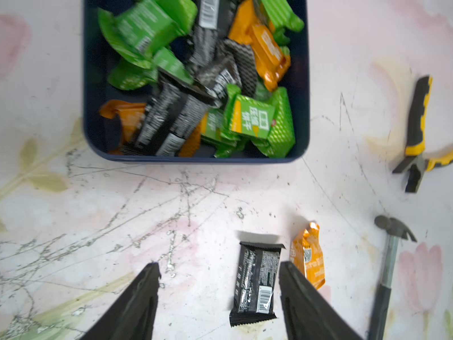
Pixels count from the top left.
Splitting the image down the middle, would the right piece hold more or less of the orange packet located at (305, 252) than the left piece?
more

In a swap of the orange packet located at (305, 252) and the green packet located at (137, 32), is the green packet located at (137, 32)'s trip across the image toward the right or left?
right

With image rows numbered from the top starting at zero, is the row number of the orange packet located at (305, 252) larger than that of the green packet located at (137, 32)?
yes

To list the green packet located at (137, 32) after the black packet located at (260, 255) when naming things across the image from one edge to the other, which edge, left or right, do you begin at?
right

